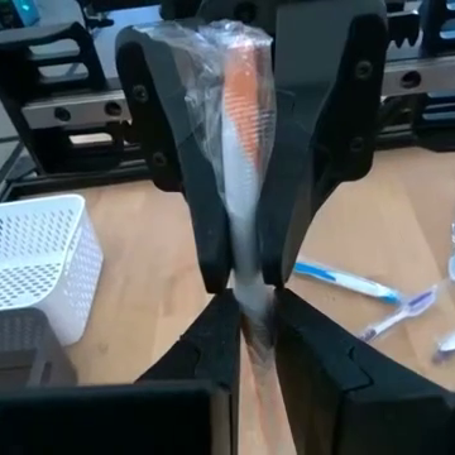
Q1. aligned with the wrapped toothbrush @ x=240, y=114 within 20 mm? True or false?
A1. False

